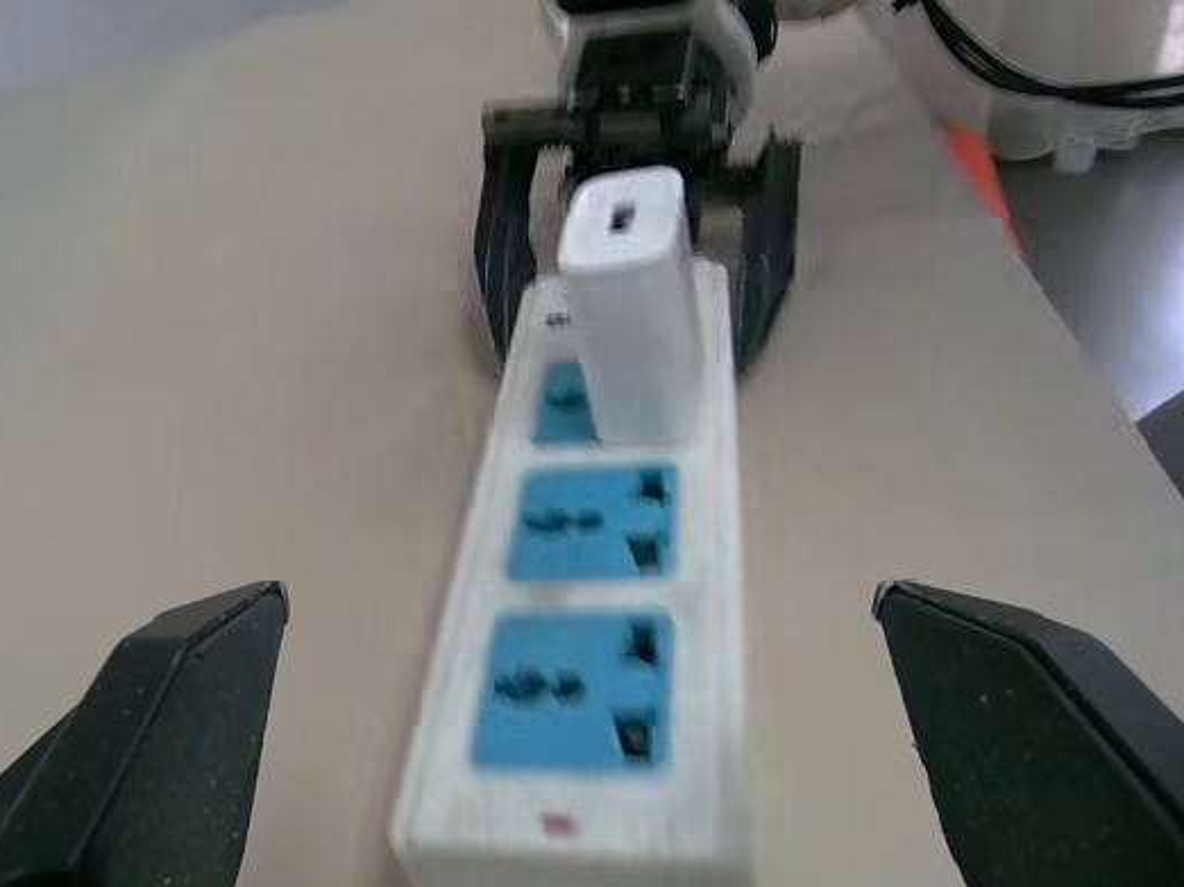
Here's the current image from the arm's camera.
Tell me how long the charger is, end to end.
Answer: 5.7 centimetres.
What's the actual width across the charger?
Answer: 2.5 centimetres.
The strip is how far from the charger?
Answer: 6.9 centimetres.
